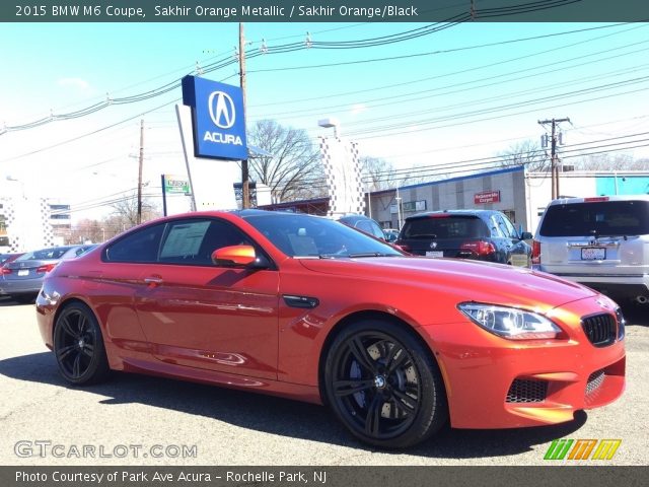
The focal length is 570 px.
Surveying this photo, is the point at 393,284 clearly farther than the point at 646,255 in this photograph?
No

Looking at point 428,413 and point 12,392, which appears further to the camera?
point 12,392

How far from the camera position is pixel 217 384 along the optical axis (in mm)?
4062

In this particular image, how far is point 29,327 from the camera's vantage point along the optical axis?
9438 millimetres

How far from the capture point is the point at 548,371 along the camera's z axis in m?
3.06

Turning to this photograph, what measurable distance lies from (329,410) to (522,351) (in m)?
1.47

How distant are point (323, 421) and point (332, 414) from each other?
0.26 feet

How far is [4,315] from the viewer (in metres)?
11.7

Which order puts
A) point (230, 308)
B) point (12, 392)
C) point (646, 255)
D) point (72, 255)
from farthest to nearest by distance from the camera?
1. point (72, 255)
2. point (646, 255)
3. point (12, 392)
4. point (230, 308)

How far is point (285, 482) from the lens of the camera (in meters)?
3.01

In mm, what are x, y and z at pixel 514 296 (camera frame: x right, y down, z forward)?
(1080, 303, 3223)

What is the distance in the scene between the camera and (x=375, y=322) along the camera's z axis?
335 centimetres

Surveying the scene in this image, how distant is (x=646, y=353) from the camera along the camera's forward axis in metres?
5.68

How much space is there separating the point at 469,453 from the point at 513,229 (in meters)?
7.58

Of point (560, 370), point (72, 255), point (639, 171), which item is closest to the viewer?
point (560, 370)

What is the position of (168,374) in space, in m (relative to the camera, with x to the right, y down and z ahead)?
(-1.20, 1.01, 4.36)

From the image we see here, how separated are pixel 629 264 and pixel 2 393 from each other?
272 inches

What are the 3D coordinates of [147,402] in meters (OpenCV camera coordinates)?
(-1.41, 1.27, 4.53)

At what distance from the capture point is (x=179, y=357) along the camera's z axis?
169 inches

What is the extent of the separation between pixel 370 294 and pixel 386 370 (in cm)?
46

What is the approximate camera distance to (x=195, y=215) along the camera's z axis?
466 centimetres

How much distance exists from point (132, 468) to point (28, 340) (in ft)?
18.3

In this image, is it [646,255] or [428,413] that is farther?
[646,255]
